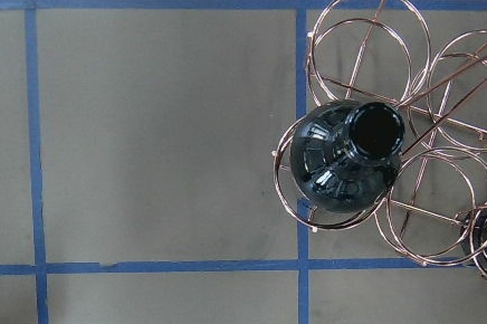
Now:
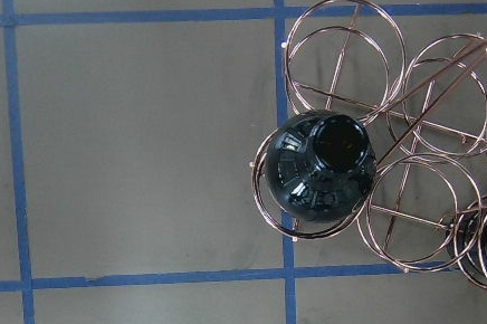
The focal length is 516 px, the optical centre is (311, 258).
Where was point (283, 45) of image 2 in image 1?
[309, 34]
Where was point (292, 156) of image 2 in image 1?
[318, 146]
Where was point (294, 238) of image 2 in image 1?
[314, 228]
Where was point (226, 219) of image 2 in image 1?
[241, 209]
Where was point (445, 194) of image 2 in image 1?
[460, 190]
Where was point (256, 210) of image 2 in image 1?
[275, 200]
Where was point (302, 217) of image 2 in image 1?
[324, 206]
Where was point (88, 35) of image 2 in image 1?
[109, 20]
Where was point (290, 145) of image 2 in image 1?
[317, 134]
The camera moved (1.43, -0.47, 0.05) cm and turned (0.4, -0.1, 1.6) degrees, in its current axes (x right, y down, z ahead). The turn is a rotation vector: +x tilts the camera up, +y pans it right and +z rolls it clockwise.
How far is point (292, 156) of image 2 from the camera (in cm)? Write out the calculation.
In image 1: (318, 146)
Lens distortion: small
With the camera's turn undone = (318, 146) rotated by (-0.4, 0.1, -1.6) degrees = (316, 150)
Shift in x = 316 − 292 = 24 px
Pixels from centre = 316 − 311 = 5 px
Depth = (focal length × move right − pixels from centre × move ahead) / shift = (516 × 1.43 − 5 × 0.05) / 24 = (737.88 − 0.25) / 24 = 737.63 / 24 = 30.7 cm
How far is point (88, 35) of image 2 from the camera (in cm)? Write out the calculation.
In image 1: (109, 20)
Lens distortion: small
With the camera's turn undone = (109, 20) rotated by (-0.4, 0.1, -1.6) degrees = (104, 30)
Shift in x = 104 − 88 = 16 px
Pixels from centre = 104 − 311 = -207 px
Depth = (focal length × move right − pixels from centre × move ahead) / shift = (516 × 1.43 − (-207) × 0.05) / 16 = (737.88 − (-10.35)) / 16 = 748.23 / 16 = 46.8 cm
